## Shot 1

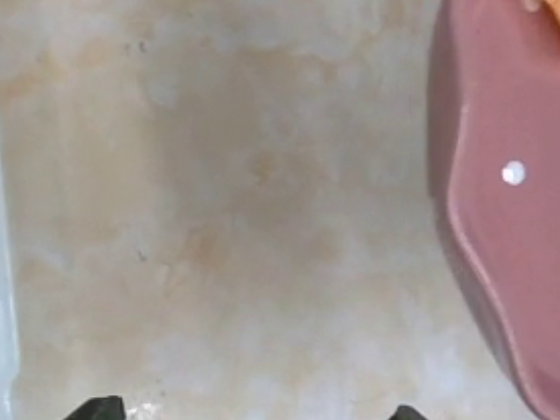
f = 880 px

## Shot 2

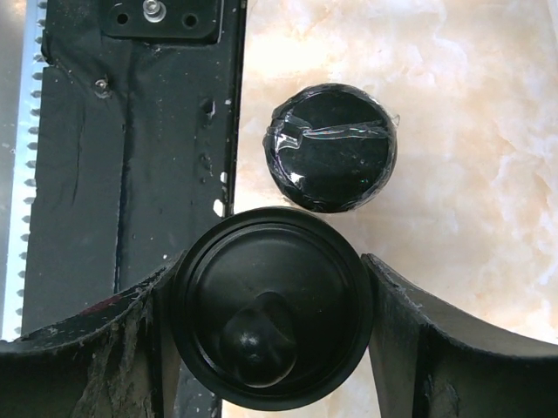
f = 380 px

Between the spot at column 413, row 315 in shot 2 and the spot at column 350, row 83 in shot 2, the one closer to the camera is the spot at column 413, row 315 in shot 2.
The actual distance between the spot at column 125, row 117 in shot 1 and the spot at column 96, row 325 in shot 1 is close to 3.4 inches.
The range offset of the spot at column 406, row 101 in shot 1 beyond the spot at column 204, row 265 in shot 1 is 2.7 inches.
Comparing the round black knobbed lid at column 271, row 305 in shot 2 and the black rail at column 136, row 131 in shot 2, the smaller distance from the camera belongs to the round black knobbed lid.
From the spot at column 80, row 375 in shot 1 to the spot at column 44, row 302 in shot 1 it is 1.3 inches.
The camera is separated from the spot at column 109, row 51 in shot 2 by 8.8 inches.
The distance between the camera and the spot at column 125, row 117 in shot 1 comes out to 14.6 inches.
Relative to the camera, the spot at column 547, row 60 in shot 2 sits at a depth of 8.5 inches.
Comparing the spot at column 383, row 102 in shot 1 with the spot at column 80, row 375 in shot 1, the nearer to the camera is the spot at column 80, row 375 in shot 1.
